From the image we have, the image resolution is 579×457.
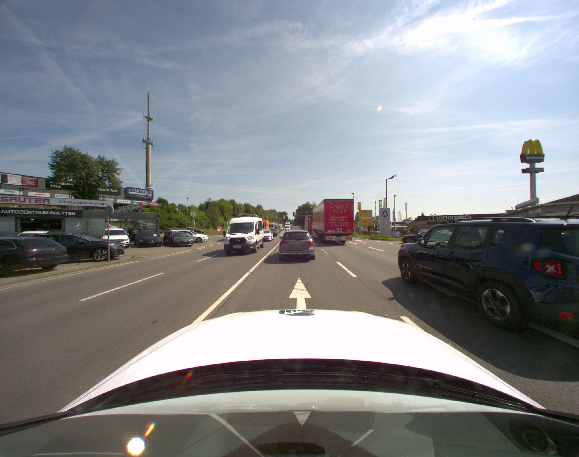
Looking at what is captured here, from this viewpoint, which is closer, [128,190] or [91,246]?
[91,246]

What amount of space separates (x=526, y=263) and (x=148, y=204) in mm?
78023

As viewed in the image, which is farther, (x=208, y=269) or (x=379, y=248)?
(x=379, y=248)

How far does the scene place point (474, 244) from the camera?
406 cm

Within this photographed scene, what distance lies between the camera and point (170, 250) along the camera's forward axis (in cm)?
1857

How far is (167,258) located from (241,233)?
464 centimetres

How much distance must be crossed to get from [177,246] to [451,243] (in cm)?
2236

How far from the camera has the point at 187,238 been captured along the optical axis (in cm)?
2122

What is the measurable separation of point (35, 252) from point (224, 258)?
7.13 metres

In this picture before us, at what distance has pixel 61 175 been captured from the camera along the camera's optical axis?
36.9 metres

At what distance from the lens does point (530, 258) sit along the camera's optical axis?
9.27 ft

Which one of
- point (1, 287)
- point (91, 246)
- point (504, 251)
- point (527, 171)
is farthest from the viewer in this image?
point (527, 171)

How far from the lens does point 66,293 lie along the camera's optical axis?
5698 mm

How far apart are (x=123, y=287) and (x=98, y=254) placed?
7863 mm

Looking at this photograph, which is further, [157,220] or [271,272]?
[157,220]

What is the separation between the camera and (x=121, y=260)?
1191 cm

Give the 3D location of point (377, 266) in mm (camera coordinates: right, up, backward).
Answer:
(3207, -1482, -8258)

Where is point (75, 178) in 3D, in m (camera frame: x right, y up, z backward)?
(-37.92, 8.40, -37.73)

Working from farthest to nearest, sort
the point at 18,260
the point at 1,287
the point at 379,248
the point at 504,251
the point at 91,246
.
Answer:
the point at 379,248, the point at 91,246, the point at 18,260, the point at 1,287, the point at 504,251

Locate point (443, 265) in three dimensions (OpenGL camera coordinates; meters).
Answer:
(2.99, -0.75, -4.31)

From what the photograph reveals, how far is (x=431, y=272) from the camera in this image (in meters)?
4.79

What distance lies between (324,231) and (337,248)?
283cm

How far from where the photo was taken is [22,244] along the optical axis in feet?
26.9
